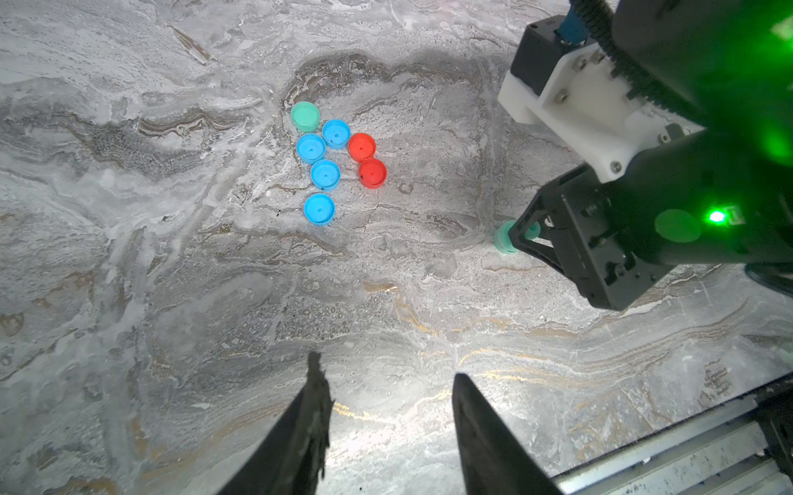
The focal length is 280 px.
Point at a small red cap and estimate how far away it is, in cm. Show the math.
Pixel: (373, 172)
Endpoints: (373, 158), (373, 188)
Span in the image = 188 − 158 = 30 px
True span ≈ 2.7 cm
Distance from the camera = focal length × true span ÷ span in the image = 280 × 2.7 ÷ 30 = 25.2 cm
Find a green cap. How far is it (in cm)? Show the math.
Pixel: (304, 110)
Endpoints: (305, 101), (305, 132)
Span in the image = 132 − 101 = 31 px
True span ≈ 2.8 cm
Distance from the camera = focal length × true span ÷ span in the image = 280 × 2.8 ÷ 31 = 25.3 cm
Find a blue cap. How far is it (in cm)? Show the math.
Pixel: (318, 208)
Endpoints: (312, 223), (326, 194)
Span in the image = √((326 − 312)² + (223 − 194)²) = 32 px
True span ≈ 2.7 cm
Distance from the camera = focal length × true span ÷ span in the image = 280 × 2.7 ÷ 32 = 23.6 cm
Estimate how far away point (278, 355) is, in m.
0.21
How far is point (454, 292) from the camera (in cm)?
24.9
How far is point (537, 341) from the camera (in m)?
0.25
